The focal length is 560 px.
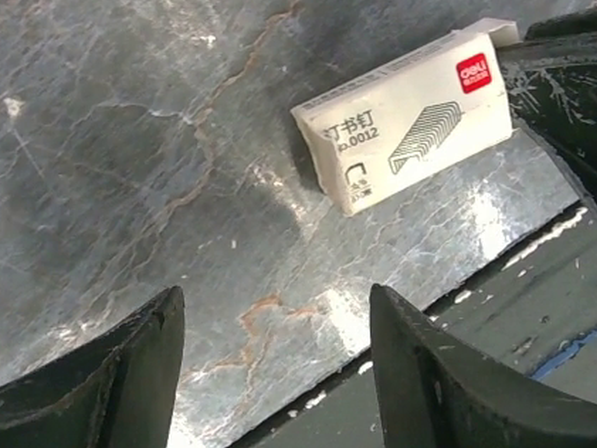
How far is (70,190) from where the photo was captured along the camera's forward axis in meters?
0.136

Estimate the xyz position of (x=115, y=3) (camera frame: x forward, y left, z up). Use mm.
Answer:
(127, 42, 51)

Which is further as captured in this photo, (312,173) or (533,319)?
(533,319)

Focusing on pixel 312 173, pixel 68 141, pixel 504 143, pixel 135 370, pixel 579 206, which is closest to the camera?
pixel 135 370

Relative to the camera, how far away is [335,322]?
185mm

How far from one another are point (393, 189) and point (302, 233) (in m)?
0.032

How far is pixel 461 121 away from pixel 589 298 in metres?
0.127

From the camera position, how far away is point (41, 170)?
0.132 meters

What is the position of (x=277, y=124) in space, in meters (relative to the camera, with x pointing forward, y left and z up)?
(0.153, 0.006, 0.027)

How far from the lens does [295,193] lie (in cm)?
16.2

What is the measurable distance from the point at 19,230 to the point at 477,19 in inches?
5.56

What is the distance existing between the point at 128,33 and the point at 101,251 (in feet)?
0.183

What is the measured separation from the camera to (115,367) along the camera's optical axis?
92 mm

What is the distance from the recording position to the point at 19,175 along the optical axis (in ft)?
0.428

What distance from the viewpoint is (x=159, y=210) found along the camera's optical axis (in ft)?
0.484

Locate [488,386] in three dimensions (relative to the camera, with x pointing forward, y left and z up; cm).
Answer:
(8.4, -2.9, -2.5)

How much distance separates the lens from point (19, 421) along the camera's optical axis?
64mm

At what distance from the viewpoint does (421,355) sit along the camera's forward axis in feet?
0.327

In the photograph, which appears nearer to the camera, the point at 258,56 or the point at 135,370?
the point at 135,370

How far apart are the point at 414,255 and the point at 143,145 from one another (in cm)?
9.7

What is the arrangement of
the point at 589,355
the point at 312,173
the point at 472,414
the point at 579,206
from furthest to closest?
the point at 589,355, the point at 579,206, the point at 312,173, the point at 472,414

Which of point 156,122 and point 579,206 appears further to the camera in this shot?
point 579,206

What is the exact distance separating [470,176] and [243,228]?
3.15 inches
